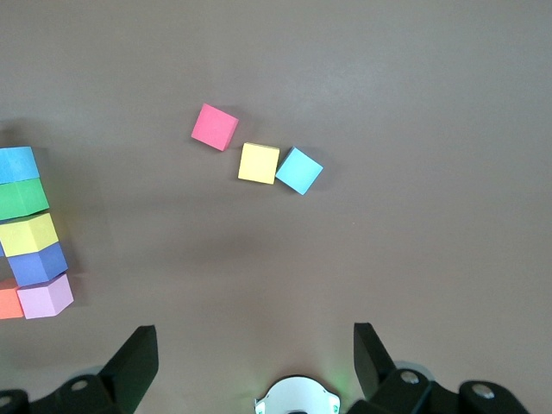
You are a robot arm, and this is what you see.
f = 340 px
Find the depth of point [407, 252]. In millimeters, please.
665 mm
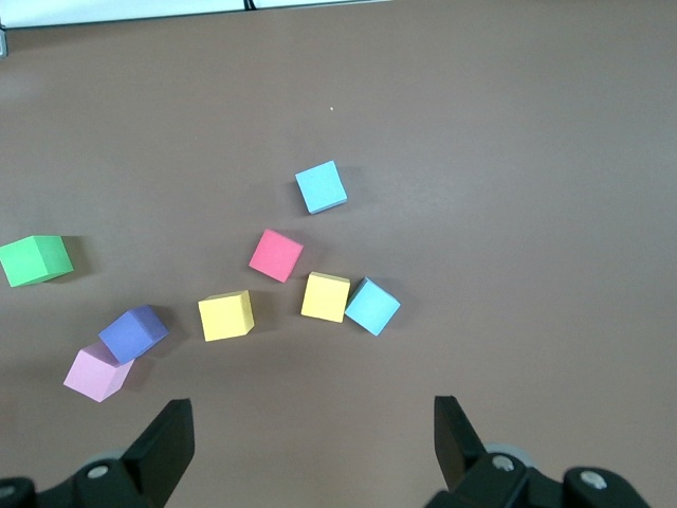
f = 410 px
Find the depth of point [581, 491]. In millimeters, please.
92 mm
